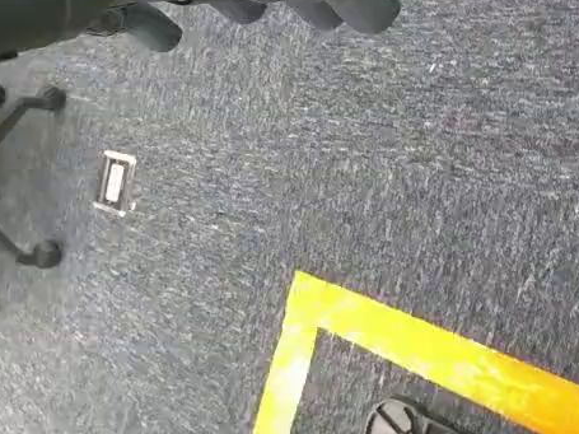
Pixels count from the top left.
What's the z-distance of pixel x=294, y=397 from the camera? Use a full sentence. Along the camera's viewing axis, pixel x=294, y=397 is 66.1 cm out.
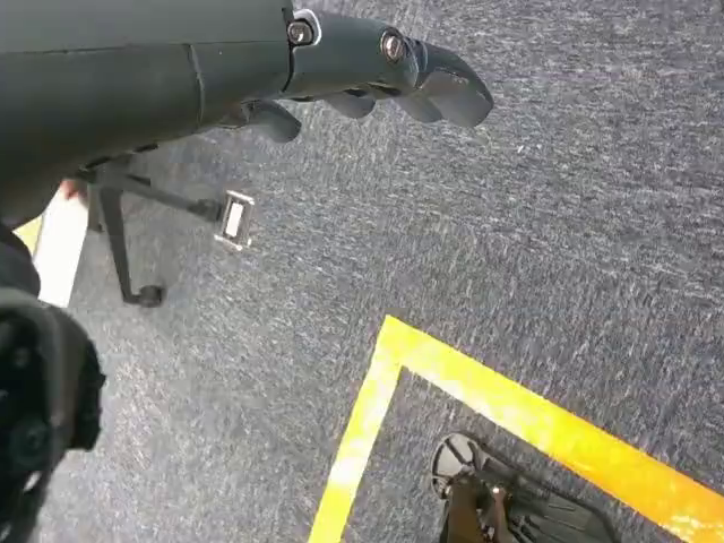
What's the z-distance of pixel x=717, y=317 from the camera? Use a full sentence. Along the camera's viewing axis, pixel x=717, y=317 is 43.2 cm out.
